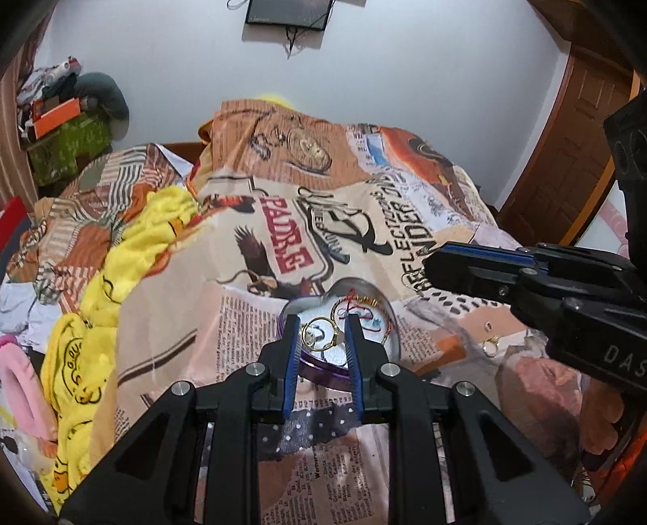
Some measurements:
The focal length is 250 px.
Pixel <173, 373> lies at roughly 163 millimeters from the camera.
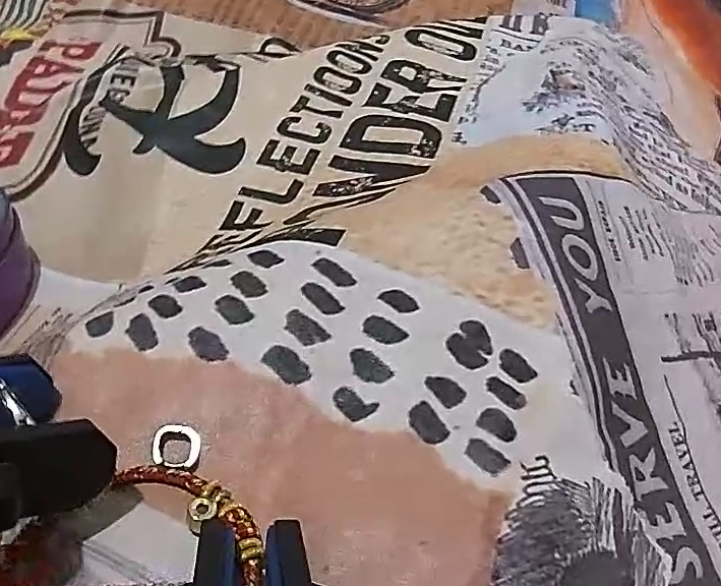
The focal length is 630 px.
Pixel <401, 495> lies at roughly 130 millimeters from the camera.
